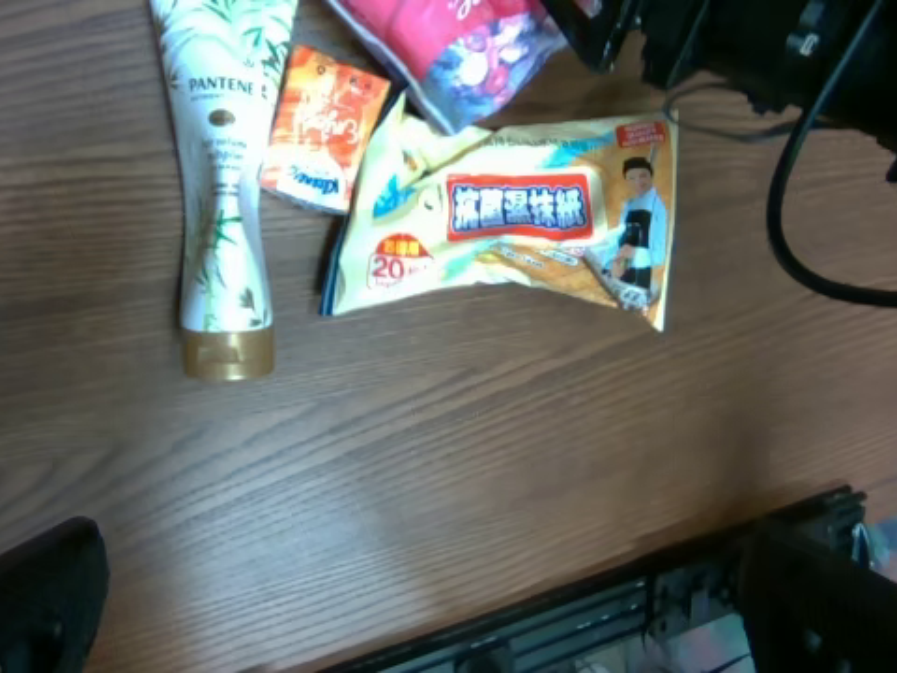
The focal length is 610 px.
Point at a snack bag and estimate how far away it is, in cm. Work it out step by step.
Pixel: (529, 206)
Edge pixels: (354, 206), (672, 220)
Apparent size = √((672 - 354)² + (220 - 206)²) = 318 px
Actual size ≈ 18.5 cm
Distance from the camera = focal length · actual size / apparent size = 610 · 18.5 / 318 = 35.5 cm
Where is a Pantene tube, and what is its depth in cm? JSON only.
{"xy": [221, 36], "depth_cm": 28.6}
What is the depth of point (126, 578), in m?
0.374
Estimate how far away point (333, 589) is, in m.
0.424
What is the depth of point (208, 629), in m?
0.401
